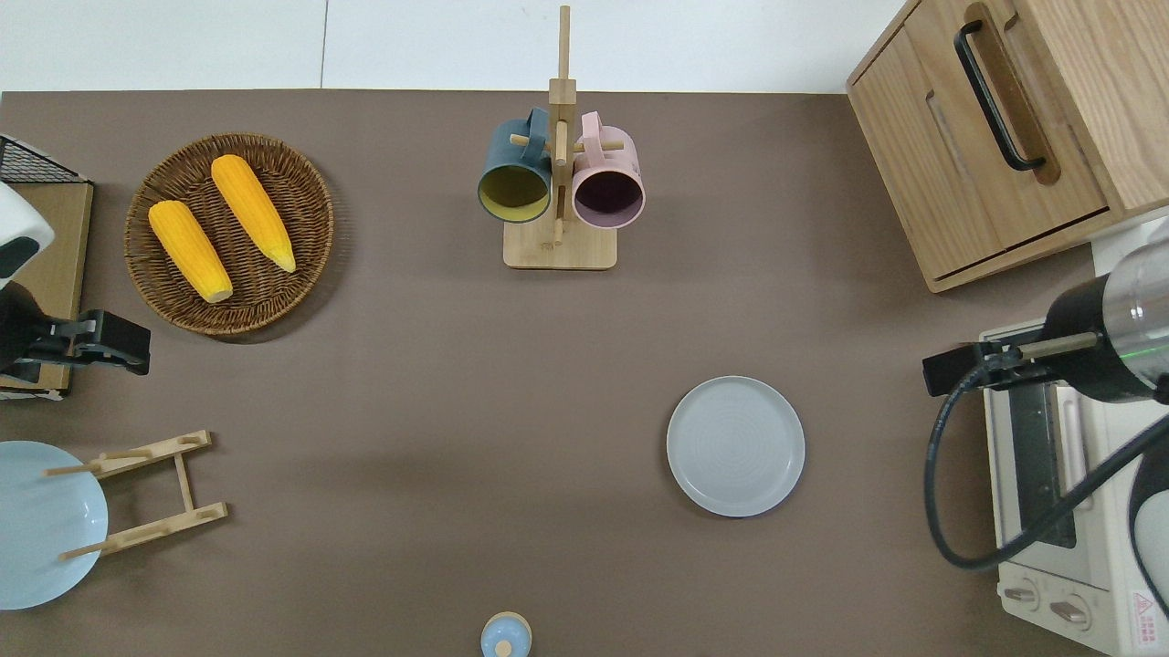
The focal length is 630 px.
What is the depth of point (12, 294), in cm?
42.6
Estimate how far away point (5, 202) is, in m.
0.394
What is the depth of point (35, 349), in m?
0.465
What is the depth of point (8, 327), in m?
0.421
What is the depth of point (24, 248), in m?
0.395
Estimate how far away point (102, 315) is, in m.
0.471
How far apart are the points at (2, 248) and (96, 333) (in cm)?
9.7
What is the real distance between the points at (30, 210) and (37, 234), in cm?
1.7
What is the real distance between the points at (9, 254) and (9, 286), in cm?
5.5
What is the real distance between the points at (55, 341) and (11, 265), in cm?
8.6
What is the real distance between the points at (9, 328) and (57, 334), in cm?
4.3
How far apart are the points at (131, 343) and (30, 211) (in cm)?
14.3
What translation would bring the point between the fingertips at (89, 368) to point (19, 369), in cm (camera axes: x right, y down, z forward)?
-3.9, -0.1, -2.5
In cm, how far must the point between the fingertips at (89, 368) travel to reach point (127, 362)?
7.1
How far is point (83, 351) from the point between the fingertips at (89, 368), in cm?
7.2
